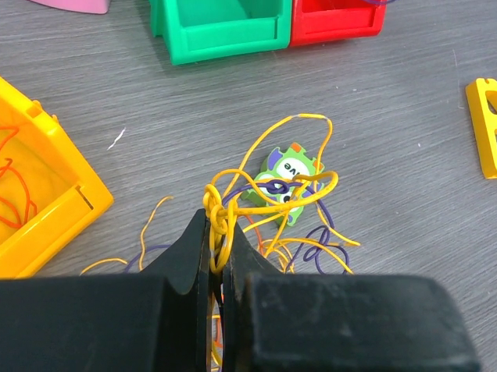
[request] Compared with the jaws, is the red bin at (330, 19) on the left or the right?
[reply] That's right.
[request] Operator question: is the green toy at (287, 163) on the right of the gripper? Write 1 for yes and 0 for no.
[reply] 1
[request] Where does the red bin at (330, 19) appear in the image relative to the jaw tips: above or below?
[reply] The red bin at (330, 19) appears above the jaw tips in the image.
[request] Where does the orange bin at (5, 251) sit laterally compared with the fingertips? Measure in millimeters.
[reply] 124 mm left, approximately.
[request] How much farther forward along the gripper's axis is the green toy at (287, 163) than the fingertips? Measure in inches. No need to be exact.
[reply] 5 in ahead.
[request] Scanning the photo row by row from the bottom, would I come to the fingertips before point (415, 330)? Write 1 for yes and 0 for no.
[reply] 0.
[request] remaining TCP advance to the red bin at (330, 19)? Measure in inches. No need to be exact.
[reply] 10 in.
